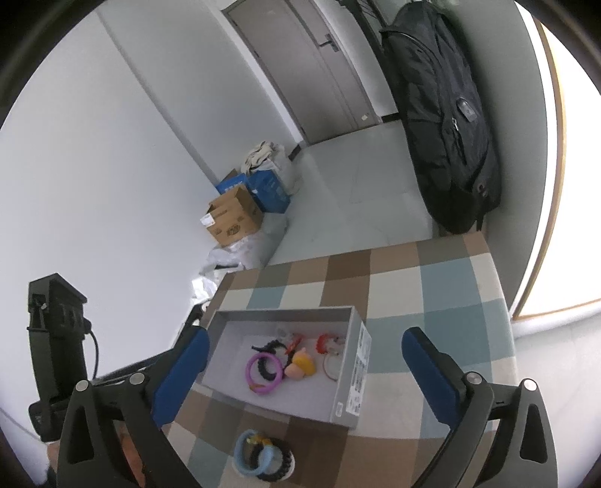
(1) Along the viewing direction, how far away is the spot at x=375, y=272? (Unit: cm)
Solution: Somewhere near 27.9 cm.
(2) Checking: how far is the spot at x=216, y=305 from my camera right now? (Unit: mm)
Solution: About 386 mm from the camera.
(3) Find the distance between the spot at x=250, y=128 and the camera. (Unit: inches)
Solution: Looks like 66.0 in.
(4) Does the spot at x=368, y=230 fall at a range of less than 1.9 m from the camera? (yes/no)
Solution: yes
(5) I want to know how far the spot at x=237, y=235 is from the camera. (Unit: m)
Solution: The spot at x=237, y=235 sits about 1.197 m away.
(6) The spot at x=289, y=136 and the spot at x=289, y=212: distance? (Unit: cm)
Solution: About 129.4 cm.
